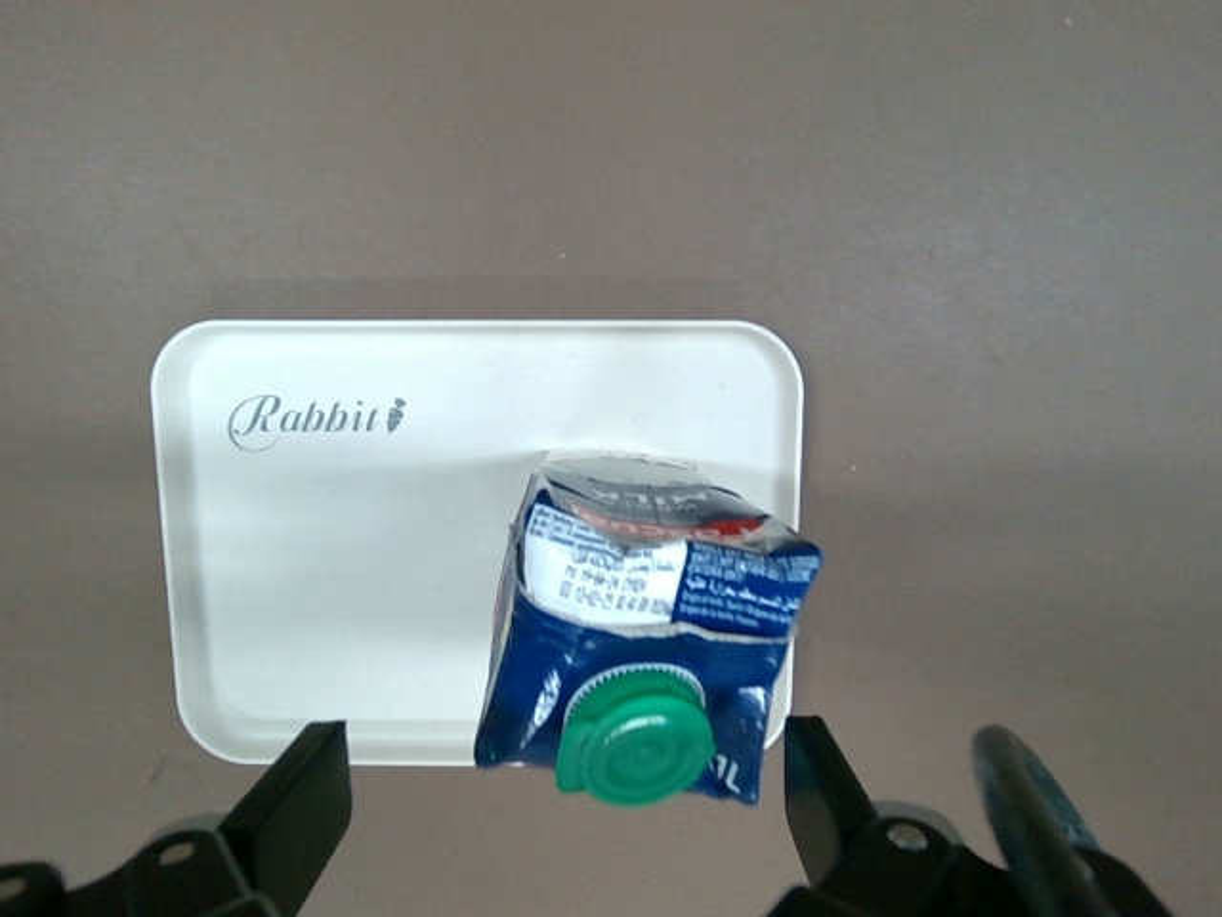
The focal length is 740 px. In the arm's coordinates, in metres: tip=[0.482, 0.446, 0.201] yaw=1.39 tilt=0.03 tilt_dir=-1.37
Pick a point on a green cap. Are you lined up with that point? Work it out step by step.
Green cap: at (631, 742)
Spot straight below the gripper: (567, 730)
Gap right in the picture ≈ 0.015 m
Gap up in the picture ≈ 0.004 m
Picture right, in the arm's axes = (cos(yaw), sin(yaw)) = (cos(1.39), sin(1.39)) = (0.180, 0.984)
Picture up, in the arm's axes = (-sin(yaw), cos(yaw)) = (-0.984, 0.180)
Move = gap right * picture right + gap up * picture up = 0.015 * (0.180, 0.984) + 0.004 * (-0.984, 0.180) = (-0.001, 0.015) m
Target = tip + move = (0.482, 0.446) + (-0.001, 0.015) = (0.481, 0.461) m
Length of the move = sqrt((-0.001)^2 + 0.015^2) = 0.015 m
Lined up (within 0.02 m)? 0.015 < 0.02, so yes
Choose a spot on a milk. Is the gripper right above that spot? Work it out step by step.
Milk: at (650, 612)
Spot straight below the gripper: (567, 730)
Gap right in the picture ≈ 0.018 m
Gap up in the picture ≈ 0.030 m
Picture right, in the arm's axes = (cos(yaw), sin(yaw)) = (cos(1.39), sin(1.39)) = (0.180, 0.984)
Picture up, in the arm's axes = (-sin(yaw), cos(yaw)) = (-0.984, 0.180)
Move = gap right * picture right + gap up * picture up = 0.018 * (0.180, 0.984) + 0.030 * (-0.984, 0.180) = (-0.026, 0.023) m
Target = tip + move = (0.482, 0.446) + (-0.026, 0.023) = (0.456, 0.469) m
Length of the move = sqrt((-0.026)^2 + 0.023^2) = 0.035 m
Lined up (within 0.02 m)? 0.035 >= 0.02, so no
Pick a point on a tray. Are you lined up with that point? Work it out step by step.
Tray: at (346, 554)
Spot straight below the gripper: (567, 730)
Gap right in the picture ≈ -0.124 m
Gap up in the picture ≈ -0.008 m, ignoring height (the point only appears above the landing spot because of the viewpoint)
Picture right, in the arm's axes = (cos(yaw), sin(yaw)) = (cos(1.39), sin(1.39)) = (0.180, 0.984)
Picture up, in the arm's axes = (-sin(yaw), cos(yaw)) = (-0.984, 0.180)
Move = gap right * picture right + gap up * picture up = -0.124 * (0.180, 0.984) + (-0.008) * (-0.984, 0.180) = (-0.014, -0.123) m
Target = tip + move = (0.482, 0.446) + (-0.014, -0.123) = (0.468, 0.323) m
Length of the move = sqrt((-0.014)^2 + (-0.123)^2) = 0.124 m
Lined up (within 0.02 m)? 0.124 >= 0.02, so no
